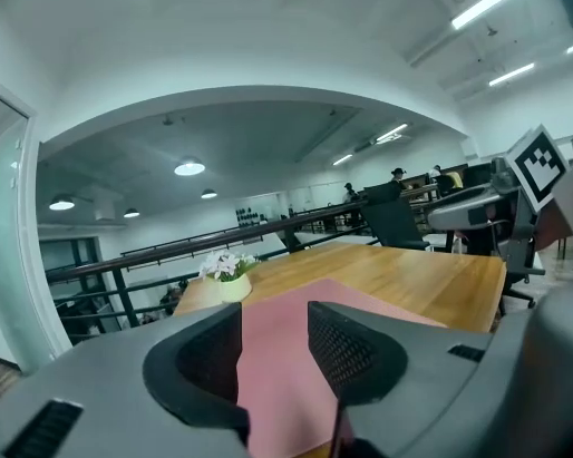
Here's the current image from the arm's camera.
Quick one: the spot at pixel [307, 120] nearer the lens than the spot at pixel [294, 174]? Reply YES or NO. YES
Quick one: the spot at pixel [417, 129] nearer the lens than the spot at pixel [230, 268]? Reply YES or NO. NO
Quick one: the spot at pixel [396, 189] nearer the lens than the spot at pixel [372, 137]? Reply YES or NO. YES
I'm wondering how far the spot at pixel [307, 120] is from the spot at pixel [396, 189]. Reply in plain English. About 3.13 m.
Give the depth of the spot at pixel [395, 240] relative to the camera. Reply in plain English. It's 1.16 m away.
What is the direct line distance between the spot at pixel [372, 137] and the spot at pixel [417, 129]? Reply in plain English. ~1.44 m
